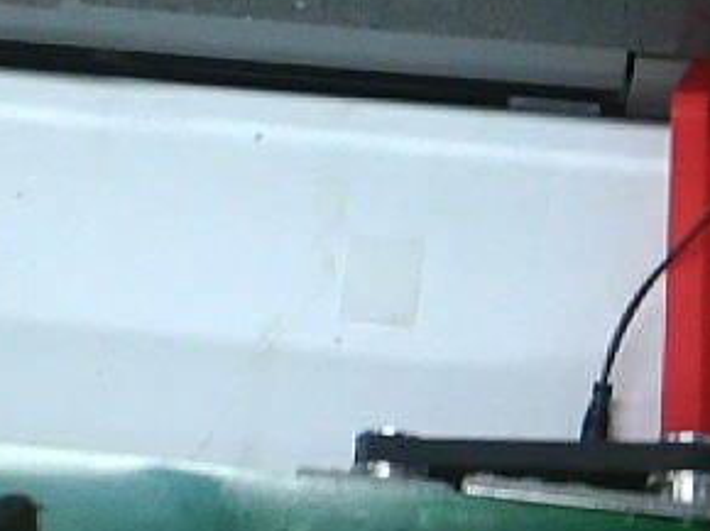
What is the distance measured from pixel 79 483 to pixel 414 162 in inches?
7.95

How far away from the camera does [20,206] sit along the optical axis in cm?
50.3

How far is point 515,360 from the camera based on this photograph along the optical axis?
0.450 meters

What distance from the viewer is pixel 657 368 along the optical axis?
0.440 m

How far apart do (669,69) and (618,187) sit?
0.166ft

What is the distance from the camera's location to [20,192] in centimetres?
50.8

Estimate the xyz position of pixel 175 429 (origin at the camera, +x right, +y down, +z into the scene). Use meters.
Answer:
(-0.066, 0.060, 0.448)

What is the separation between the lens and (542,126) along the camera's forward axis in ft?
1.648

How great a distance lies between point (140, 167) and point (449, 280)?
141 millimetres

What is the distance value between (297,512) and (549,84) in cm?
23.4

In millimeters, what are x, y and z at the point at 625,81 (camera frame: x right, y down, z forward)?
(111, -76, 492)

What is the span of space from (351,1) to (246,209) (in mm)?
98

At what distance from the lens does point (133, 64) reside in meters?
0.535

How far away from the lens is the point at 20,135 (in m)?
0.522

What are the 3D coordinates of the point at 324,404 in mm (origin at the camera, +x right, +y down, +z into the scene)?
(-11, 52, 448)

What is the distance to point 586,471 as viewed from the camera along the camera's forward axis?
0.361 m

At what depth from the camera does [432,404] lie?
0.444 meters

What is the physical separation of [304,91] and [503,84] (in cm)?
8.6
